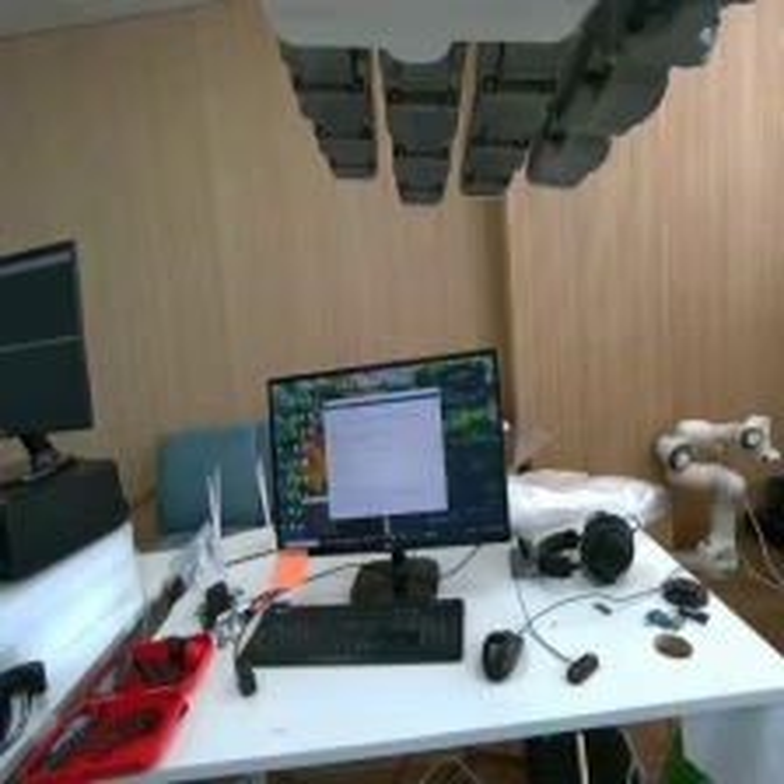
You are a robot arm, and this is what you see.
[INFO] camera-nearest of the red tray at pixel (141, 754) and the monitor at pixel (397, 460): the red tray
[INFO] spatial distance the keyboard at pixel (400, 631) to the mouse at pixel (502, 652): 22 centimetres
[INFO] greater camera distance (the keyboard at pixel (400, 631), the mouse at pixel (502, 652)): the keyboard
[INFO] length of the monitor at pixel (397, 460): 55 centimetres
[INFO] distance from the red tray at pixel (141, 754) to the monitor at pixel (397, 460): 62 centimetres
